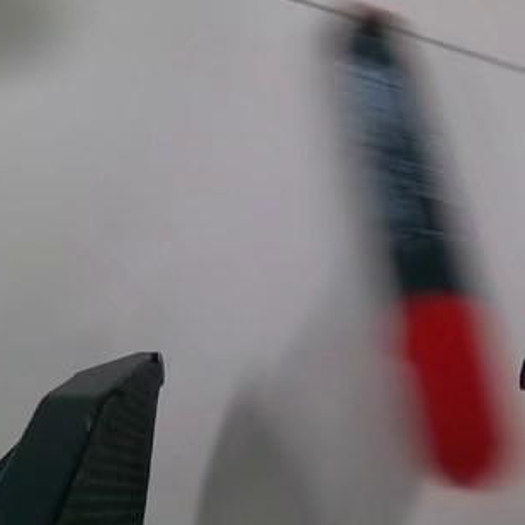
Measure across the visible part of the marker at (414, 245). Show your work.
Actual span ≈ 1.4 cm
Edges: (386, 253), (451, 237)
Span in pixels = √((451 − 386)² + (253 − 237)²) = 67 px
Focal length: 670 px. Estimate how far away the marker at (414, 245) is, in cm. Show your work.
Depth = focal length × actual span ÷ span in pixels = 670 × 1.4 ÷ 67 = 14.0 cm
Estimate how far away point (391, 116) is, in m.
0.16
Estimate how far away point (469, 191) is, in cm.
14.7
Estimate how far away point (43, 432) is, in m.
0.07
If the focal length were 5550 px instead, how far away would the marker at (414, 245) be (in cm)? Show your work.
Depth = focal length × actual span ÷ span in pixels = 5550 × 1.4 ÷ 67 = 116.0 cm
